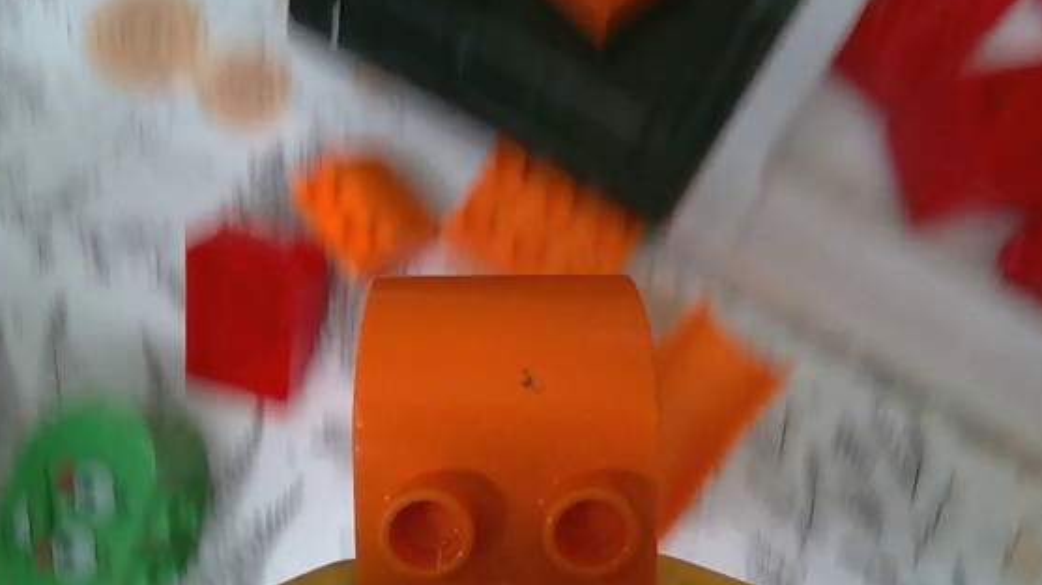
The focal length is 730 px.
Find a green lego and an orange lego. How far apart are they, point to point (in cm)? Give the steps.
Green lego: at (98, 520), depth ≈ 18.0 cm
Orange lego: at (509, 507), depth ≈ 7.2 cm
Gap in the image plane ≈ 10.4 cm
Depth gap = 18.0 - 7.2 = 10.8 cm
Straight-line distance = √(gap in the image plane² + depth gap²) = √(10.4² + 10.8²) = 15.0 cm
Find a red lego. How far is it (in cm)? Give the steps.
Pixel: (255, 286)
Opposite edges: (187, 302), (319, 326)
Size in the image = √((319 - 187)² + (326 - 302)²) = 134 px
True size ≈ 3.6 cm
Distance = focal length · true size / size in the image = 730 · 3.6 / 134 = 19.6 cm
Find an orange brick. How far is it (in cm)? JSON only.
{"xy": [526, 221], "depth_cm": 20.1}
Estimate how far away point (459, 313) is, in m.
0.08
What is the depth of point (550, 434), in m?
0.07
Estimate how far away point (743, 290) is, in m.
0.21
